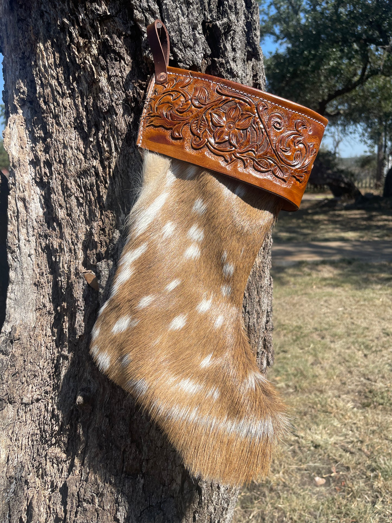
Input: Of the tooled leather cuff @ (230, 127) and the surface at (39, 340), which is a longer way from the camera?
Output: the surface at (39, 340)
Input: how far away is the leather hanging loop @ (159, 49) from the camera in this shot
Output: 54 cm
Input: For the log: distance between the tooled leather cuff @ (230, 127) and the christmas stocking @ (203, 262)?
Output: 15 cm
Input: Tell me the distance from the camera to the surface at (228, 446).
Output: 51 cm
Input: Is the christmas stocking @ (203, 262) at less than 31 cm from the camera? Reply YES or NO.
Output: NO
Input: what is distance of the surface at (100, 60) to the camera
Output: 57 cm
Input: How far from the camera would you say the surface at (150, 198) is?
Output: 56 cm
